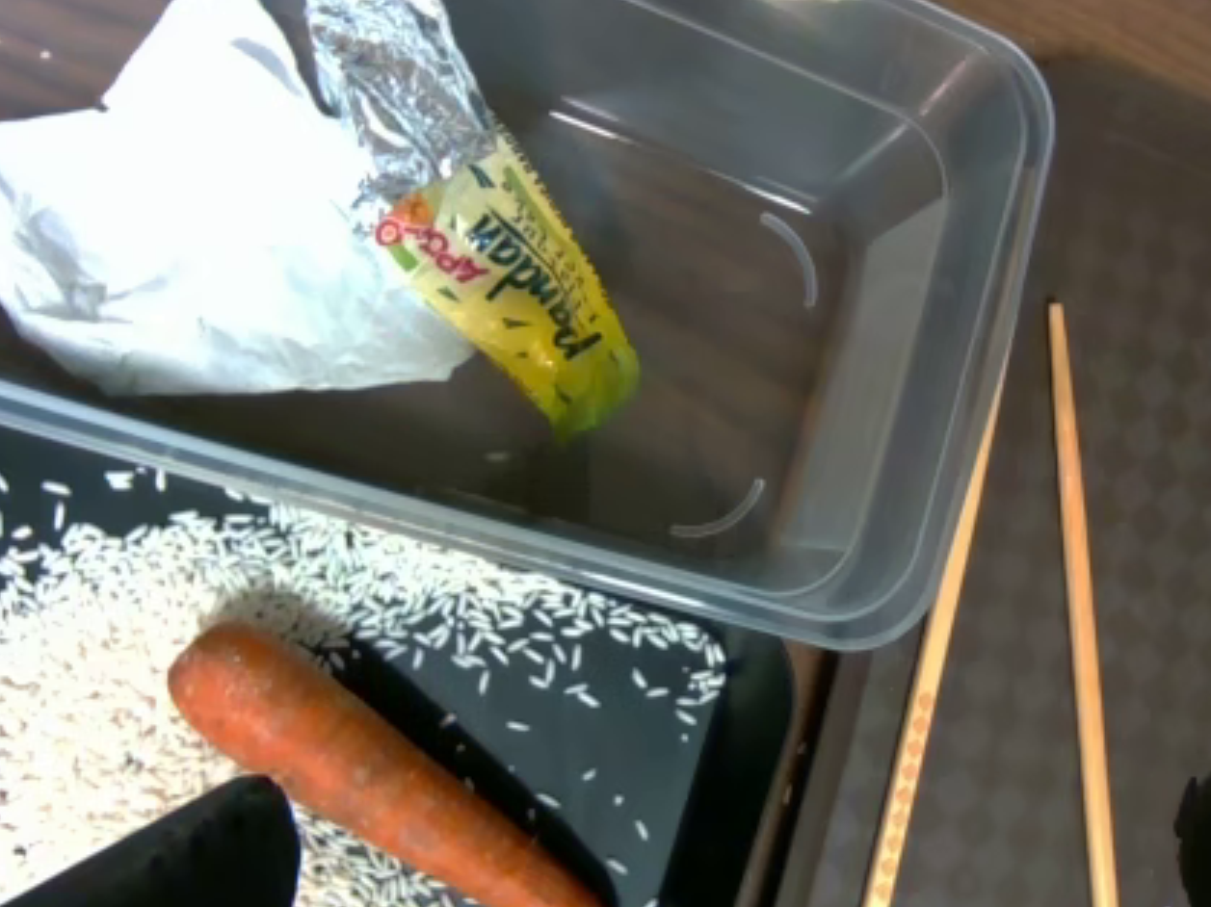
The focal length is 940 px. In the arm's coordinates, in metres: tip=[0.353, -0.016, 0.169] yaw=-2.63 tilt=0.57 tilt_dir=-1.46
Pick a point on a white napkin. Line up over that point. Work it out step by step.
White napkin: pixel (140, 215)
Where the gripper would land: (586, 646)
Error right in the image ≈ -0.114 m
Error up in the image ≈ 0.109 m
Image right, in the arm's axes = (cos(yaw), sin(yaw)) = (cos(-2.63), sin(-2.63)) = (-0.872, -0.490)
Image up, in the arm's axes = (-sin(yaw), cos(yaw)) = (0.490, -0.872)
Move = error right * image right + error up * image up = -0.114 * (-0.872, -0.490) + 0.109 * (0.490, -0.872) = (0.153, -0.039) m
Goal = tip + move = (0.353, -0.016) + (0.153, -0.039) = (0.506, -0.055) m
Distance to move = sqrt(0.153^2 + (-0.039)^2) = 0.158 m
Lined up already (within 0.02 m)? 0.158 >= 0.02, so no
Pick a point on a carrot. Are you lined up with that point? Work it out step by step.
Carrot: pixel (276, 714)
Where the gripper would land: (586, 646)
Error right in the image ≈ -0.074 m
Error up in the image ≈ -0.012 m
Image right, in the arm's axes = (cos(yaw), sin(yaw)) = (cos(-2.63), sin(-2.63)) = (-0.872, -0.490)
Image up, in the arm's axes = (-sin(yaw), cos(yaw)) = (0.490, -0.872)
Move = error right * image right + error up * image up = -0.074 * (-0.872, -0.490) + (-0.012) * (0.490, -0.872) = (0.059, 0.047) m
Goal = tip + move = (0.353, -0.016) + (0.059, 0.047) = (0.412, 0.031) m
Distance to move = sqrt(0.059^2 + 0.047^2) = 0.075 m
Lined up (within 0.02 m)? 0.075 >= 0.02, so no
